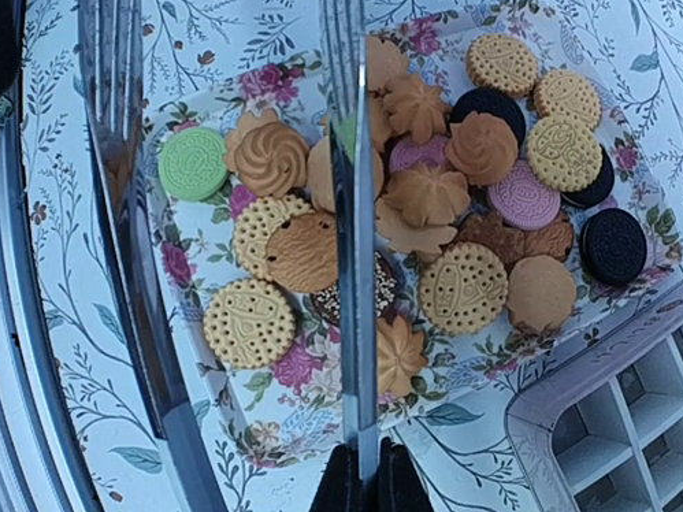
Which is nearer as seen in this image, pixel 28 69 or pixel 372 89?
pixel 372 89

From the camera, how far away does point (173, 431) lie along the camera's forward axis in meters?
0.078

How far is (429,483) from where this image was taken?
234mm

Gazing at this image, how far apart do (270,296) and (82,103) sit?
18.9cm

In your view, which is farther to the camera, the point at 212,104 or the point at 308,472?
the point at 212,104

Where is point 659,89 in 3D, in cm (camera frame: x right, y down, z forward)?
(23.8, -12.2, 27.8)

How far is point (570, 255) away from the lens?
251mm

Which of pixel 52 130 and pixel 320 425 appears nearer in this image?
pixel 320 425

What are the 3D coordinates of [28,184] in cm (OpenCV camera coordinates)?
(-21.0, -4.4, 26.2)

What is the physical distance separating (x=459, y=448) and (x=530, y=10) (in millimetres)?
289

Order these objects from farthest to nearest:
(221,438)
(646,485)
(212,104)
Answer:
(212,104)
(221,438)
(646,485)

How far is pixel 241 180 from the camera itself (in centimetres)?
24.0

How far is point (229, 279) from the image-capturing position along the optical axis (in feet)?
0.820

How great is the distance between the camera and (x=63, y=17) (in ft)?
0.939

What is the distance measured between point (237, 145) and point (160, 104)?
75mm

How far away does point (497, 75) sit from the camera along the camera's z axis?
259 mm

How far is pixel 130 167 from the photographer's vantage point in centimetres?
8.2

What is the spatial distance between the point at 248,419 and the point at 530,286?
165 millimetres

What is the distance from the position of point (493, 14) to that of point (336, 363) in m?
0.246

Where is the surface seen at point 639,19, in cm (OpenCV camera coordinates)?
(24.1, -18.8, 28.9)

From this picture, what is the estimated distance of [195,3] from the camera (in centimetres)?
28.6

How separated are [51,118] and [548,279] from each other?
1.085ft

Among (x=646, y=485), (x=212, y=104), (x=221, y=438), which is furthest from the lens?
(x=212, y=104)
